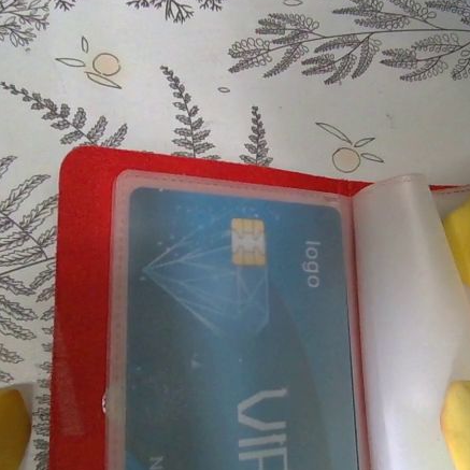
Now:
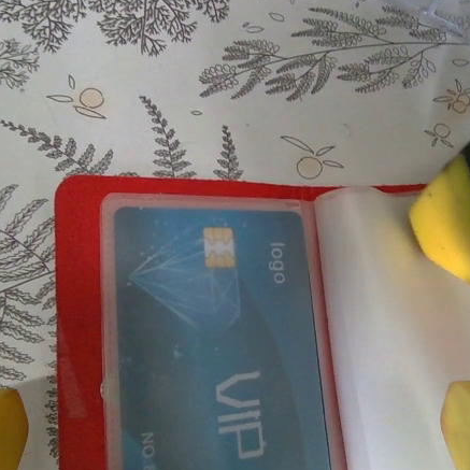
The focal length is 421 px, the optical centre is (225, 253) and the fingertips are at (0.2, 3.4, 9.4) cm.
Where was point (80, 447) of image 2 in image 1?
out of view
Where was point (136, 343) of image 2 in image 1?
[147, 349]
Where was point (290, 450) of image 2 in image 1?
out of view
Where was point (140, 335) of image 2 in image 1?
[150, 338]
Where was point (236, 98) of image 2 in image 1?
[268, 76]
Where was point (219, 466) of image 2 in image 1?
out of view
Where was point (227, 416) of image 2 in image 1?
[248, 440]
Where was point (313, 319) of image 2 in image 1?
[348, 333]
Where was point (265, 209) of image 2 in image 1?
[300, 201]
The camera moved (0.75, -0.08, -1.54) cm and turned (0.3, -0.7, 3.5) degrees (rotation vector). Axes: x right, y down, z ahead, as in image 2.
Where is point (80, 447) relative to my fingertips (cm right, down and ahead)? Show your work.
Same point in image 1: out of view, so can't triangulate
Estimated depth ≈ 10.3 cm
Right of the camera = (x - centre x) · depth / focal length = (80 - 225) · 10.3 / 421 = -3.5 cm
Down from the camera = (y - centre y) · depth / focal length = (447 - 253) · 10.3 / 421 = 4.7 cm
Offset = (right, down, depth) - fingertips = (-3.5, 4.7, 10.3) - (0.2, 3.4, 9.4) = (-3.7, 1.3, 0.9) cm
If I closed now, would that point be between the fingertips? maybe
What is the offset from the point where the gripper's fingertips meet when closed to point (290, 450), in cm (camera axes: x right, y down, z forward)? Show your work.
Same point in image 1: out of view, so can't triangulate
Estimated depth ≈ 10.9 cm
Right of the camera = (x - centre x) · depth / focal length = (290 - 225) · 10.9 / 421 = 1.7 cm
Down from the camera = (y - centre y) · depth / focal length = (450 - 253) · 10.9 / 421 = 5.1 cm
Offset = (right, down, depth) - fingertips = (1.7, 5.1, 10.9) - (0.2, 3.4, 9.4) = (1.5, 1.7, 1.5) cm
If I closed now, would that point be between the fingertips? no
